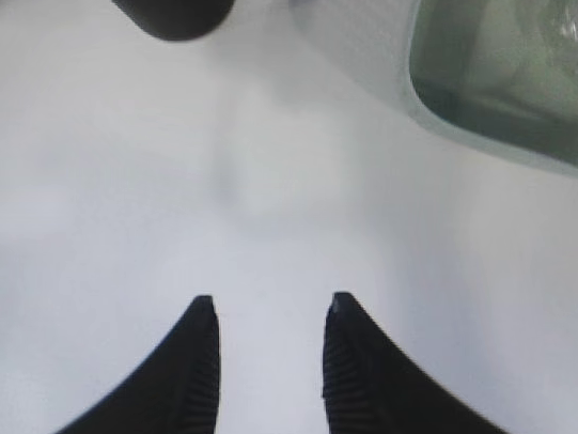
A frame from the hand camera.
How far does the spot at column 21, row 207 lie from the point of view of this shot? Looks like 35.8 cm.
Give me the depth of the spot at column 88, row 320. 35.8 cm, roughly.
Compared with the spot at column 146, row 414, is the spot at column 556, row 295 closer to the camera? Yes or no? No.
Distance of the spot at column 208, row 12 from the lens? Depth: 32.1 cm.
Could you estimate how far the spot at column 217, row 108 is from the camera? Roughly 34.7 cm.
